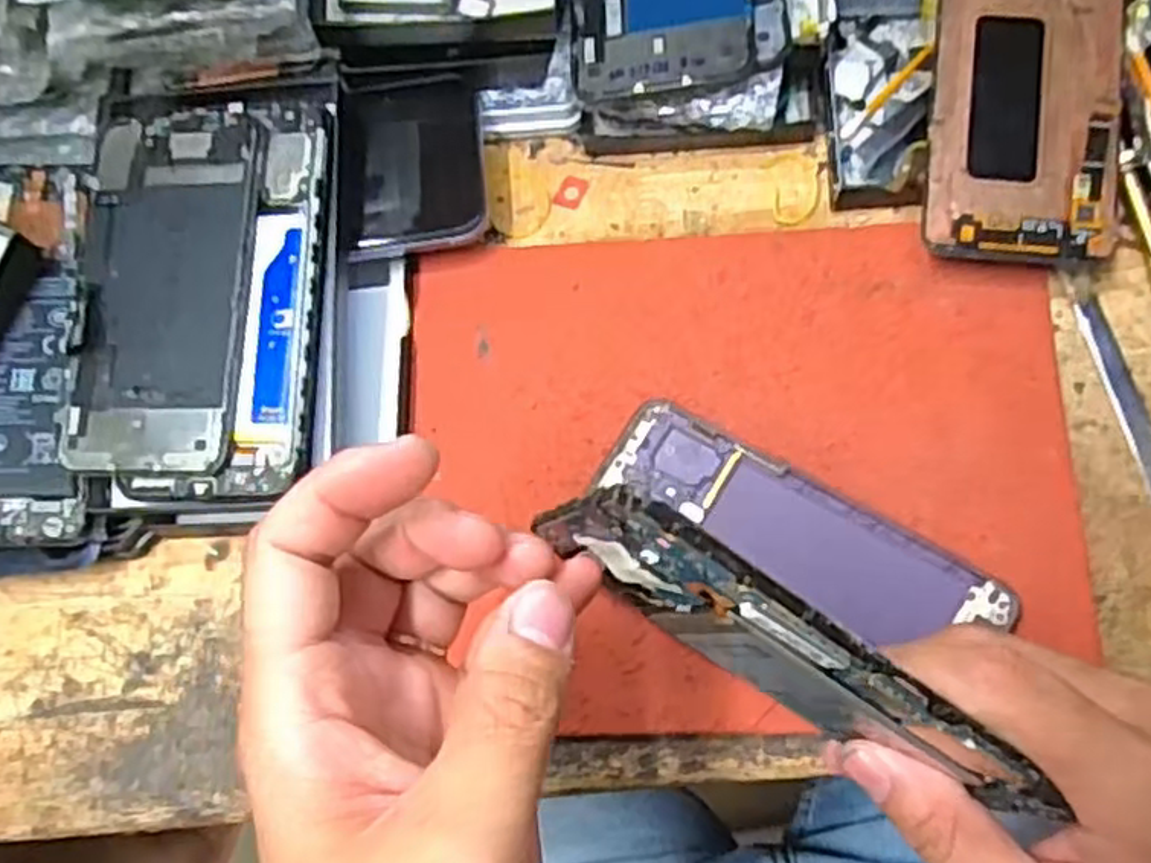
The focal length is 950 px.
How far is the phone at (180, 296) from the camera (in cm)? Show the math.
Opposite edges: (213, 103), (173, 504)
Actual size across the line of sight ≈ 15.6 cm
Apparent size = √((213 − 173)² + (504 − 103)²) = 403 px
Depth = focal length × actual size ÷ apparent size = 950 × 15.6 ÷ 403 = 36.8 cm
